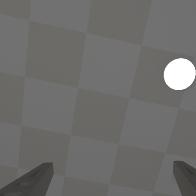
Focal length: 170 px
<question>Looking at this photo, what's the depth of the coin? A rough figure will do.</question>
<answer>about 5 inches</answer>
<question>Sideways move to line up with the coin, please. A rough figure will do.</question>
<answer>right 2 inches</answer>
